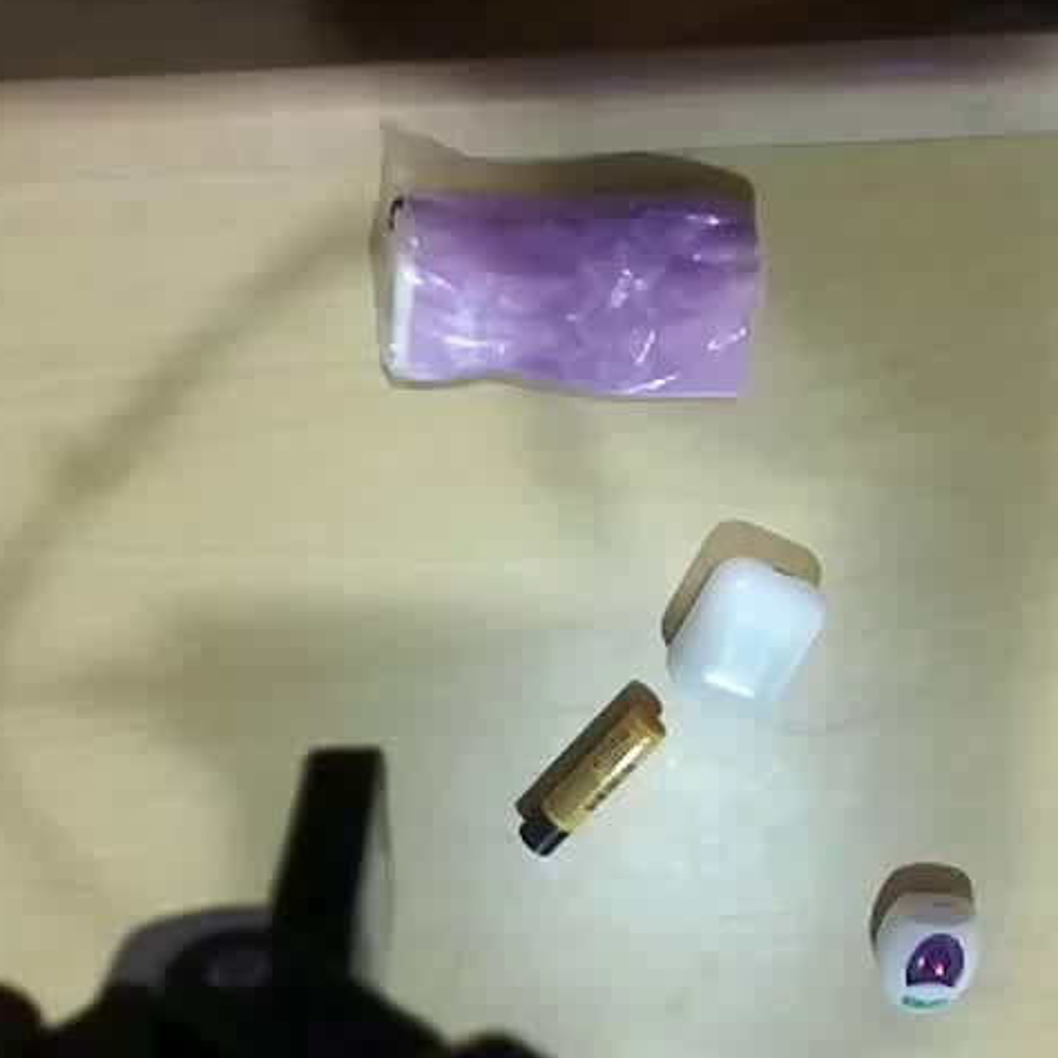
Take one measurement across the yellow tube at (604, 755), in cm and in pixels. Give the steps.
Physical span ≈ 7.4 cm
Opposite edges: (523, 839), (660, 698)
Span in the image = √((660 - 523)² + (839 - 698)²) = 197 px
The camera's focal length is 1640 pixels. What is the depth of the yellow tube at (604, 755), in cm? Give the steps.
Distance = focal length × physical span / span in the image = 1640 × 7.4 / 197 = 61.6 cm
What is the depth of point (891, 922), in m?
0.634
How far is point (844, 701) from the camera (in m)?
0.599
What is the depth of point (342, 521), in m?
0.561
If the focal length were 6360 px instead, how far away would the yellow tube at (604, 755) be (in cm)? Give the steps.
Distance = focal length × physical span / span in the image = 6360 × 7.4 / 197 = 238.9 cm
